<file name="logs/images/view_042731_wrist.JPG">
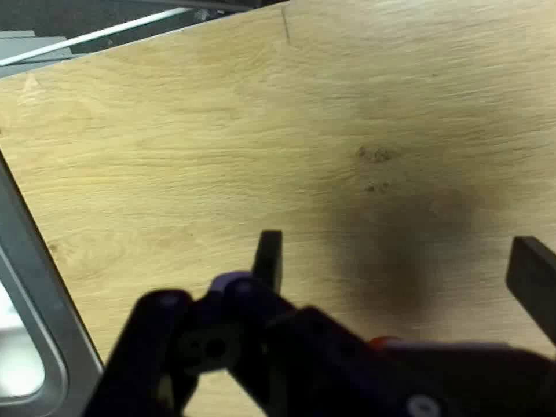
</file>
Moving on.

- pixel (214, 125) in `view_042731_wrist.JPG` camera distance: 34.7 centimeters
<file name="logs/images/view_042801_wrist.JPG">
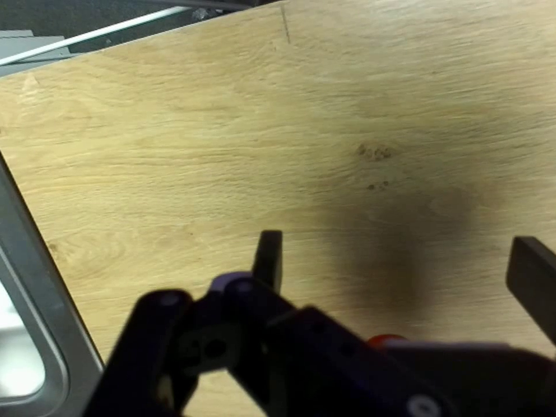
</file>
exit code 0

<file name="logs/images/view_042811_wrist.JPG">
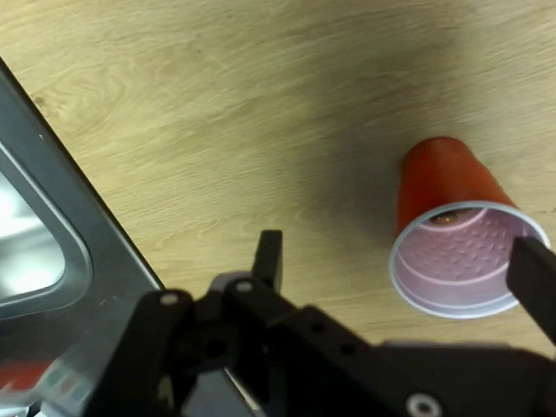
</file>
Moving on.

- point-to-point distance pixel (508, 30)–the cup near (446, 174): 11.8 centimeters
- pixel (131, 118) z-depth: 38.1 centimeters
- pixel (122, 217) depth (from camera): 44.9 centimeters
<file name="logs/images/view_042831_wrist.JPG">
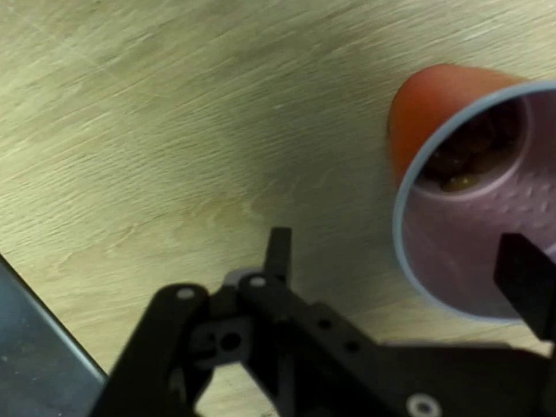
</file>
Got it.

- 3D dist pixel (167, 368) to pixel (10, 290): 32.4 centimeters
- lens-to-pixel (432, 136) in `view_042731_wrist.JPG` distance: 30.4 centimeters
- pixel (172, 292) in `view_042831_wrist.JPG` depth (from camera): 11.3 centimeters
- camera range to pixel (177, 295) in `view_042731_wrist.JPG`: 11.2 centimeters
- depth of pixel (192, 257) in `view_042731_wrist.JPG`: 40.4 centimeters
